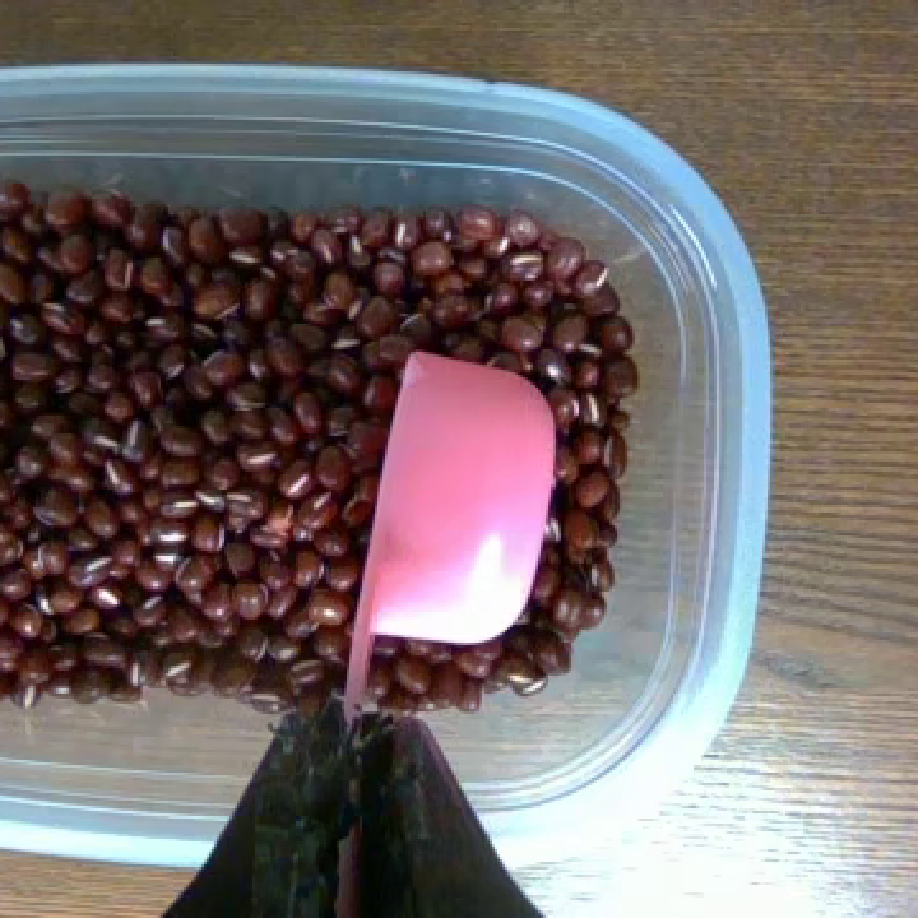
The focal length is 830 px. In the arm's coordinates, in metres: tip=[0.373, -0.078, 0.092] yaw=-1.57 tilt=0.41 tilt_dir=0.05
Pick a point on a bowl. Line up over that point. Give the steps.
Bowl: pixel (108, 781)
Going straight down, the gripper lands at: (379, 595)
Offset right in the picture ≈ -0.065 m
Offset up in the picture ≈ -0.047 m
Picture right, in the arm's axes = (cos(yaw), sin(yaw)) = (cos(-1.57), sin(-1.57)) = (0.001, -1.000)
Picture up, in the arm's axes = (-sin(yaw), cos(yaw)) = (1.000, 0.001)
Move = offset right * picture right + offset up * picture up = -0.065 * (0.001, -1.000) + (-0.047) * (1.000, 0.001) = (-0.047, 0.065) m
New position = tip + move = (0.373, -0.078) + (-0.047, 0.065) = (0.326, -0.013) m
Length of the move = sqrt((-0.047)^2 + 0.065^2) = 0.080 m
Lined up already (within 0.02 m)? 0.080 >= 0.02, so no
